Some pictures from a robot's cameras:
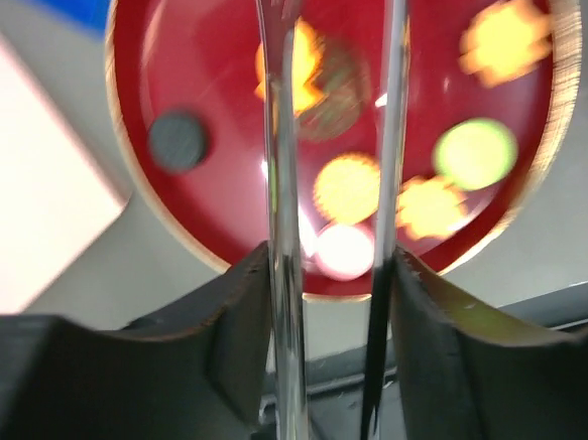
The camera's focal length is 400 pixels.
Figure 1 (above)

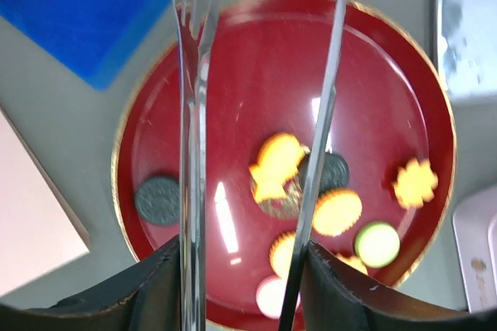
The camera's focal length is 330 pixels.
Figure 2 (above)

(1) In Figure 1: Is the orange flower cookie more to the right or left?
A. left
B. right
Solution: B
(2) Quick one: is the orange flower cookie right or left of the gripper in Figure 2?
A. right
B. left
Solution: A
